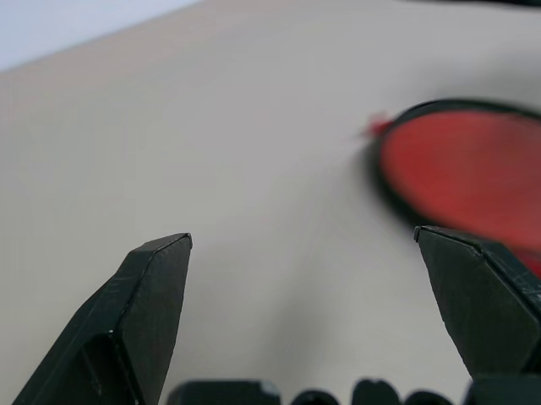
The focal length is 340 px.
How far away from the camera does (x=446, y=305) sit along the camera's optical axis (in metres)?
0.087

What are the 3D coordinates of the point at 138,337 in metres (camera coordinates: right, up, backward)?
(-0.026, -0.026, -0.064)

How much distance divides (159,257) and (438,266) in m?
0.074

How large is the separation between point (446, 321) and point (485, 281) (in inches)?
0.89

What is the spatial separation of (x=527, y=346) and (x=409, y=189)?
17.3 centimetres

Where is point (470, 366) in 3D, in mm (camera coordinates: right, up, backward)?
(47, -38, -77)

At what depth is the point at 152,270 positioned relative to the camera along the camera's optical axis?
0.242 ft

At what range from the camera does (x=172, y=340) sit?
8.3cm

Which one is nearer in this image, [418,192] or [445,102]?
[418,192]

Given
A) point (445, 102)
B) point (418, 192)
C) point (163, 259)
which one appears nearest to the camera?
point (163, 259)

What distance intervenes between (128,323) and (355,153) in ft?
0.810

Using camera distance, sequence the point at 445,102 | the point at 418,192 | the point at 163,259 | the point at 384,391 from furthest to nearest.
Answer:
the point at 445,102 > the point at 418,192 > the point at 163,259 > the point at 384,391

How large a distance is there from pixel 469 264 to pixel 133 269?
76 mm

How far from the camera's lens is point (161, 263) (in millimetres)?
80

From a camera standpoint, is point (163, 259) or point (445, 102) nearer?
point (163, 259)

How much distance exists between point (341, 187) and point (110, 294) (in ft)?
0.670

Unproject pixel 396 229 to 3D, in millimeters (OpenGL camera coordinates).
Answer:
(82, -16, -216)

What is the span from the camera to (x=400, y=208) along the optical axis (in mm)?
219

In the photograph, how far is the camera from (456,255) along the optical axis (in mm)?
82

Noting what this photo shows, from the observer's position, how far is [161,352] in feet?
0.246

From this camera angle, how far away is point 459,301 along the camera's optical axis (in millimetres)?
81

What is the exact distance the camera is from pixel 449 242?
8.6 centimetres
